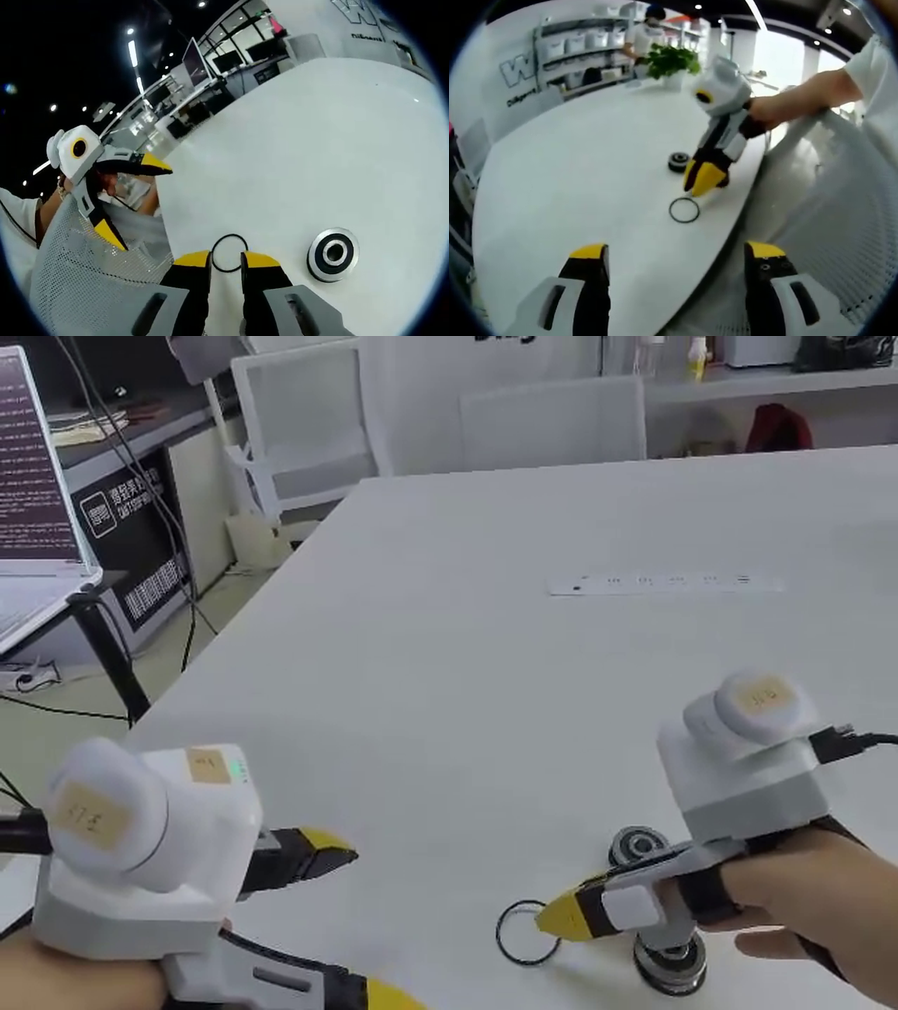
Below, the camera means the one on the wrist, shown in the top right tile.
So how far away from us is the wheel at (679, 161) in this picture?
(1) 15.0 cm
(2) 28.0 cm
2
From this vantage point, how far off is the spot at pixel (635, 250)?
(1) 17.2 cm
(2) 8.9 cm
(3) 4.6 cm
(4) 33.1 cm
1
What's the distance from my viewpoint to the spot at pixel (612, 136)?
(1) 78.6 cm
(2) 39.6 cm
2
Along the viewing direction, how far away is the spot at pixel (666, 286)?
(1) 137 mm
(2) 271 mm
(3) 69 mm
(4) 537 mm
1
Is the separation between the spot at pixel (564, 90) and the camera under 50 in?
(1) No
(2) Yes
1
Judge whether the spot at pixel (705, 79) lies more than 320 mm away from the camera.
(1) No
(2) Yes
1
